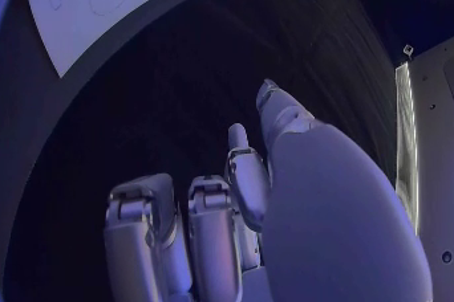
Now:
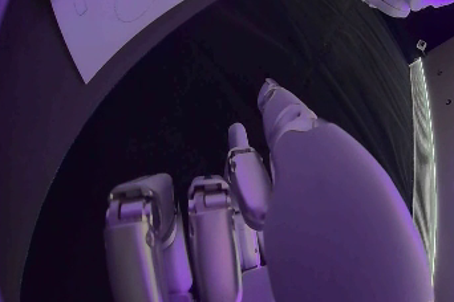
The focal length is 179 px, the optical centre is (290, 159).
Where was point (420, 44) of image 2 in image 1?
[407, 49]
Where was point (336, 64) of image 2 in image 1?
[321, 64]
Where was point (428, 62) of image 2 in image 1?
[414, 67]
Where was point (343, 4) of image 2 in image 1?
[331, 5]
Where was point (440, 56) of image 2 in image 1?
[426, 62]
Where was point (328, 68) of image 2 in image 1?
[313, 67]
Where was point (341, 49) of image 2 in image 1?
[327, 49]
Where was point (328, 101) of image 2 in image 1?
[312, 100]
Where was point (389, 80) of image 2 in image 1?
[375, 82]
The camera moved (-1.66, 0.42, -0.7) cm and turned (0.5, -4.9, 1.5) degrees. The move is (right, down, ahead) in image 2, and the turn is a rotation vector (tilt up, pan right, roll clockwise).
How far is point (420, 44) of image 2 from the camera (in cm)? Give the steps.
Same point in image 1: (407, 49)
Lens distortion: too large to triangulate
Depth by eye ≈ 239.4 cm
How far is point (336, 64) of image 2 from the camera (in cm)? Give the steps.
Same point in image 1: (321, 64)
Lens distortion: too large to triangulate
Depth by eye ≈ 119.3 cm
